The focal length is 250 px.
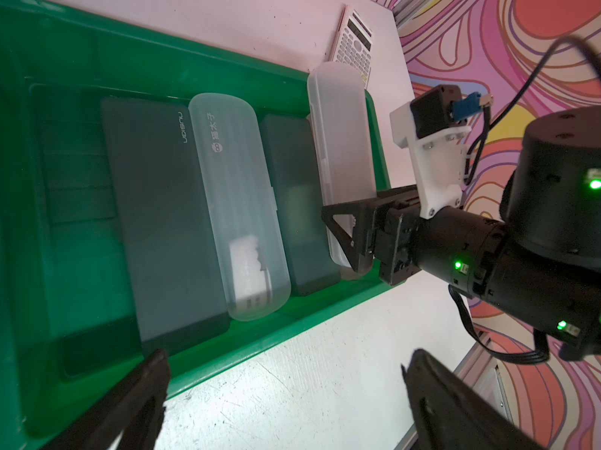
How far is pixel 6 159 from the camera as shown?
139 millimetres

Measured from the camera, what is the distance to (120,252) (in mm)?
201

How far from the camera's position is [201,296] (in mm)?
210

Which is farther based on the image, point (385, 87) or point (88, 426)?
point (385, 87)

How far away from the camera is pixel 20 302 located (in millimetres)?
135

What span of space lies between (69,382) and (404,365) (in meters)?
0.414

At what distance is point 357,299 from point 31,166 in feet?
0.995

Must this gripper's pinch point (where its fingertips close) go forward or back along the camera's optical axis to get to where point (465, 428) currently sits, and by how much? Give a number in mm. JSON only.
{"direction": "back", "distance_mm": 30}

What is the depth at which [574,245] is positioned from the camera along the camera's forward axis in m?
0.139

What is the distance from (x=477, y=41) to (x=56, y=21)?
0.675 meters

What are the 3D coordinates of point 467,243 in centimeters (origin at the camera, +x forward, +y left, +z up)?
(20.0, -12.7, -1.3)

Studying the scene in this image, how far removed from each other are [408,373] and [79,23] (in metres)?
0.264

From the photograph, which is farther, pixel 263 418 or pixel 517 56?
pixel 517 56

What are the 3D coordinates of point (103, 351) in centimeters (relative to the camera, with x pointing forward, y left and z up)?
(18.6, 15.1, -9.1)

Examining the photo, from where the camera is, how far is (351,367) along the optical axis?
0.340 metres

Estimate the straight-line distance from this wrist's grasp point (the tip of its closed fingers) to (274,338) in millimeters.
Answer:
124

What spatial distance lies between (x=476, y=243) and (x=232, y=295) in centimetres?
20.2

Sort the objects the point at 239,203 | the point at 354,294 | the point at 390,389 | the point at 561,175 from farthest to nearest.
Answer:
1. the point at 390,389
2. the point at 354,294
3. the point at 239,203
4. the point at 561,175

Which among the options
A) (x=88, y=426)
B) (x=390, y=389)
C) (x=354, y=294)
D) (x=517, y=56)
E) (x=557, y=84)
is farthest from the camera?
(x=517, y=56)

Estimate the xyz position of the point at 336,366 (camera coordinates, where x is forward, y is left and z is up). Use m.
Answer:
(0.326, -0.045, -0.169)

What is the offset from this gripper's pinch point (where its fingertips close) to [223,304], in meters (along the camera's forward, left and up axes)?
(0.124, 0.063, -0.017)

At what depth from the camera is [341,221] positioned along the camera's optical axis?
27.6cm

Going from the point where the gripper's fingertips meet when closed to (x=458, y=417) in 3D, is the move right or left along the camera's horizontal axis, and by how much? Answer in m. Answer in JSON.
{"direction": "right", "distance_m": 0.046}

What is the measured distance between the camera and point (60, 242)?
179mm

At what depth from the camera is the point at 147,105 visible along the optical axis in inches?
8.13

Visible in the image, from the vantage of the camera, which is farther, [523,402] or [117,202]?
[523,402]

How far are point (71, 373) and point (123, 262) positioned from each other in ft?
0.258
